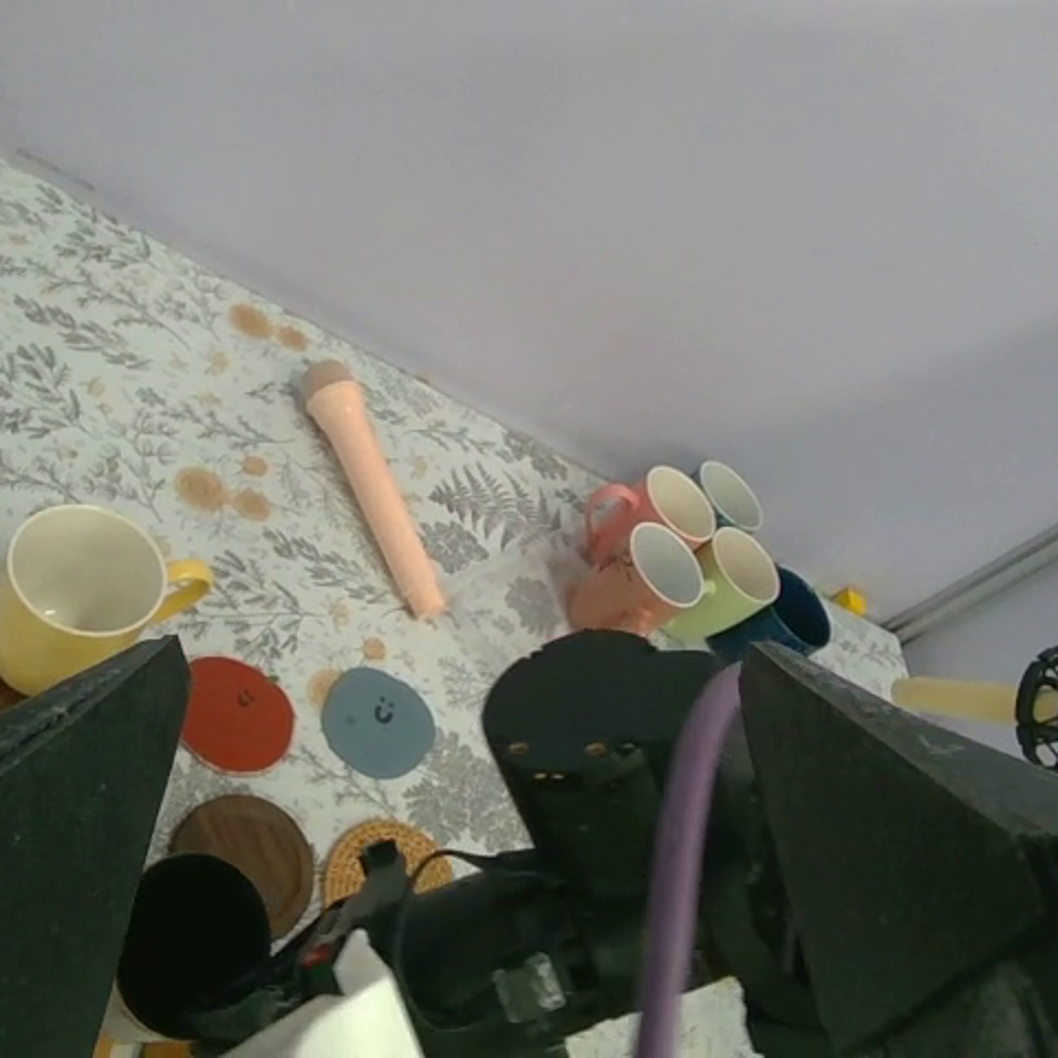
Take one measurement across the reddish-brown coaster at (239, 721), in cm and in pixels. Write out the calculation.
Real size ≈ 7.5 cm
Edge pixels: (232, 773), (245, 663)
Size in pixels = √((245 - 232)² + (773 - 663)²) = 111 px
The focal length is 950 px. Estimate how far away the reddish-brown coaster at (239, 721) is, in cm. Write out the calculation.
Distance from the camera = focal length × real size / size in pixels = 950 × 7.5 / 111 = 64.2 cm
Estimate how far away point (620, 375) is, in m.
0.928
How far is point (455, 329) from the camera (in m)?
0.896
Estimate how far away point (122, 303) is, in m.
0.761
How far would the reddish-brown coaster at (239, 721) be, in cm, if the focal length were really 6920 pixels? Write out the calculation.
Distance from the camera = focal length × real size / size in pixels = 6920 × 7.5 / 111 = 467.6 cm
